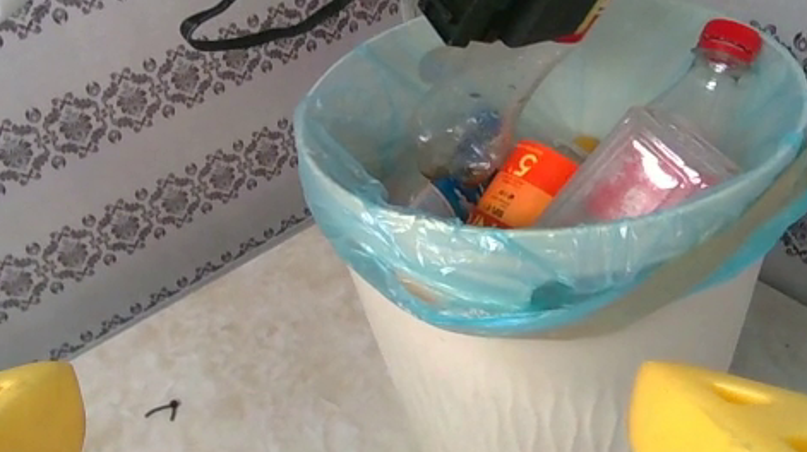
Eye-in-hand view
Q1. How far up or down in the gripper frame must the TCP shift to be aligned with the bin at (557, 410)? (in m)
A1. For the arm to point straight at the bin at (557, 410), its up/down shift in the gripper frame is 0.208 m down.

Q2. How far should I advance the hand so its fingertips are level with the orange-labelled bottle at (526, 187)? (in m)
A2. 0.272 m more.

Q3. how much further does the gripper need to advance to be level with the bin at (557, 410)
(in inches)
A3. 7.3 in or so.

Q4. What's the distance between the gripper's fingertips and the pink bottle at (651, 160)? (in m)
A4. 0.264 m from the fingertips.

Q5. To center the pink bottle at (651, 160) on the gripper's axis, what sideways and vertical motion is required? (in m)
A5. It's 0.141 m right and 0.073 m down in the gripper's frame.

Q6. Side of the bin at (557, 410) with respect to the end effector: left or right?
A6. I'm going with right.

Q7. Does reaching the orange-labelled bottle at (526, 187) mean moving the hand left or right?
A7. Should be right.

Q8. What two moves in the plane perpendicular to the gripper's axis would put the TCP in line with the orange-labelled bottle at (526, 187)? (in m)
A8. Shift 0.101 m right and 0.122 m down.

